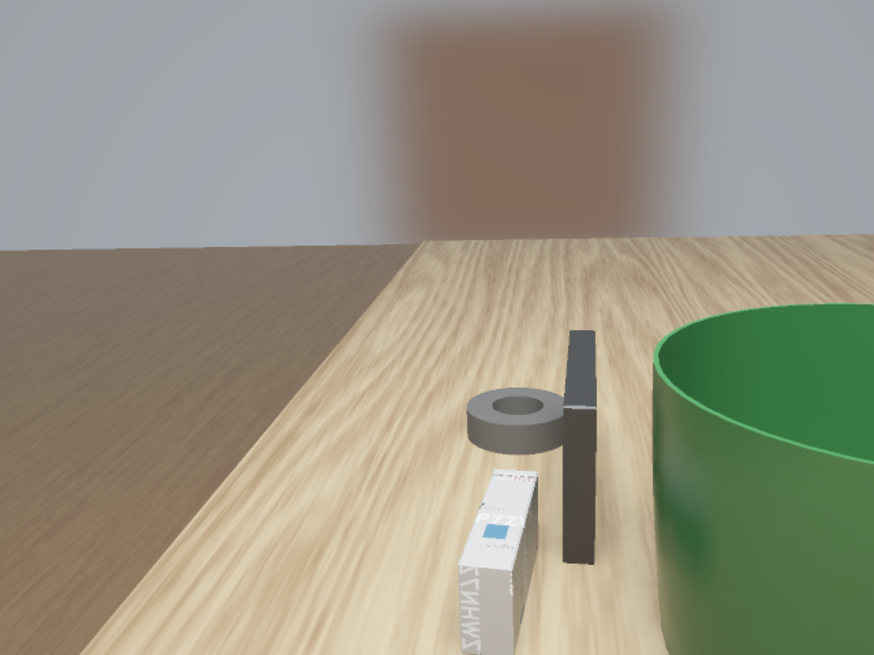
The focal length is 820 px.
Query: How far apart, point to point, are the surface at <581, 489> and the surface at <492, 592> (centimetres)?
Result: 8
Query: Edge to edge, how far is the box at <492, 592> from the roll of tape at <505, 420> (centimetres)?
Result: 10
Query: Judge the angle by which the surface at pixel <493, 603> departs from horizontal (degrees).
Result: 90
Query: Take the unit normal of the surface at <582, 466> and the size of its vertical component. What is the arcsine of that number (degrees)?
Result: 0
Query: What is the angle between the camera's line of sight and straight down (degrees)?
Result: 74
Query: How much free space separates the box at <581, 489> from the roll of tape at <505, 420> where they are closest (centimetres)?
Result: 1
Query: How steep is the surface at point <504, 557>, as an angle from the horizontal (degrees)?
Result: 1
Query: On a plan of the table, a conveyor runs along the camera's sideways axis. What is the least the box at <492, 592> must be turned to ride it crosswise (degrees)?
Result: 14
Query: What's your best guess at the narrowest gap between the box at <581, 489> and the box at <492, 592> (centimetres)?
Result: 1
